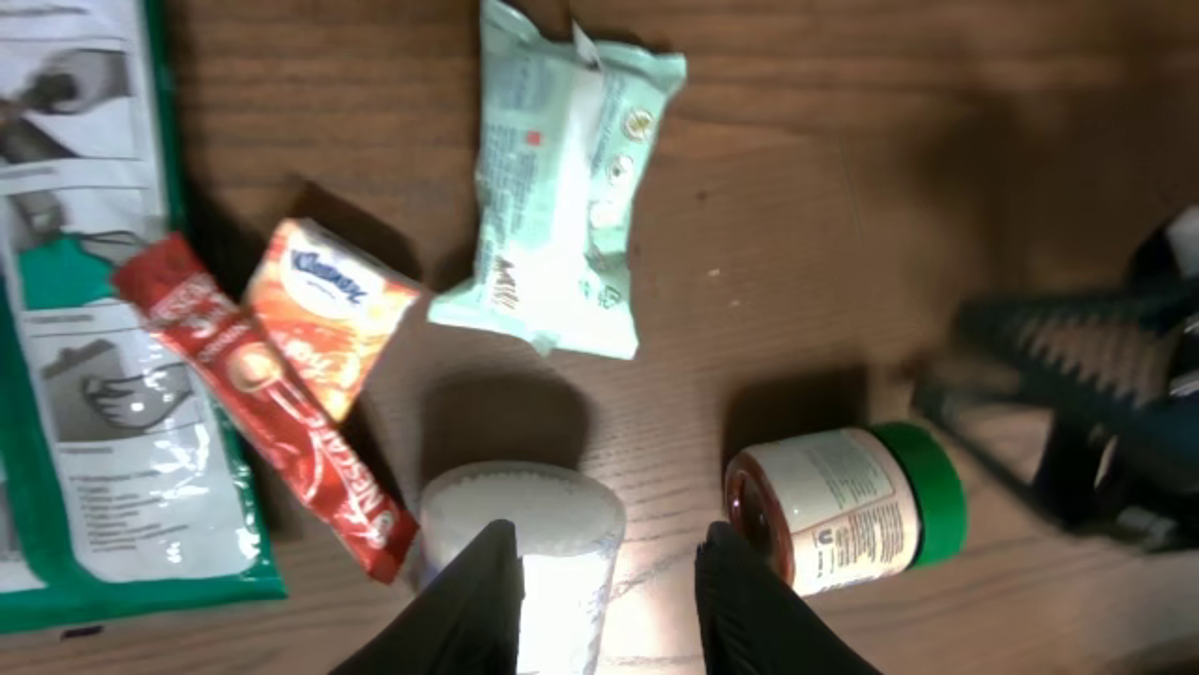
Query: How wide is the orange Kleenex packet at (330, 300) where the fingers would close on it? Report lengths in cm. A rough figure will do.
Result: 5
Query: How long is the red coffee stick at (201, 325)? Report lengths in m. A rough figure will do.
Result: 0.15
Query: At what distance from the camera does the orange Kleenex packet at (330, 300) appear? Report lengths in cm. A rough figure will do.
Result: 22
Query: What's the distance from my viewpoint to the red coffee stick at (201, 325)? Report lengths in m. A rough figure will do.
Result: 0.20
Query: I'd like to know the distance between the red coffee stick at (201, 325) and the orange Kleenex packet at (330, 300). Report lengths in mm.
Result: 41
